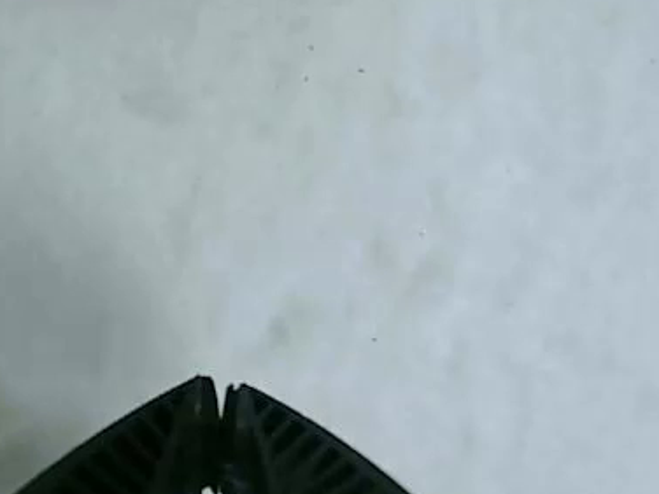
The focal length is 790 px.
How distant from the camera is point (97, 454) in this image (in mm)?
107

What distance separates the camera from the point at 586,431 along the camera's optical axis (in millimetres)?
189

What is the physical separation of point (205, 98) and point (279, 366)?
0.187 feet

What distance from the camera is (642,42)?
0.221 m

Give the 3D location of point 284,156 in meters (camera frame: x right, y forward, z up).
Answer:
(-0.010, 0.169, 0.019)

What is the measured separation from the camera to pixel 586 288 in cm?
19.7

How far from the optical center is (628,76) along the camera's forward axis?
0.217 meters

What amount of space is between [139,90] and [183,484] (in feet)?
0.267

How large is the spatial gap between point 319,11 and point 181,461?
10.8 cm

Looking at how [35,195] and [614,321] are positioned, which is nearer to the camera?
[35,195]

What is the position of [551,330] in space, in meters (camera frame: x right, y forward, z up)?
(0.052, 0.190, -0.020)

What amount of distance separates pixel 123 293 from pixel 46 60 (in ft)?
0.154

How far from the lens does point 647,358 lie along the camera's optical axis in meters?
0.202

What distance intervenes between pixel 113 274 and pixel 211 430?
4.1 centimetres

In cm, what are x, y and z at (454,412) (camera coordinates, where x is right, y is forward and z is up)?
(2.8, 17.5, -3.7)

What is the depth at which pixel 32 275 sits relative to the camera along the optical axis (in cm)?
14.2

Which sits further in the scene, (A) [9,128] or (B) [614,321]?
(B) [614,321]

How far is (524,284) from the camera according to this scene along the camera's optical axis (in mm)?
190

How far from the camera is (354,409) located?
16.5cm

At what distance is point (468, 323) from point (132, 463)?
9.4 cm
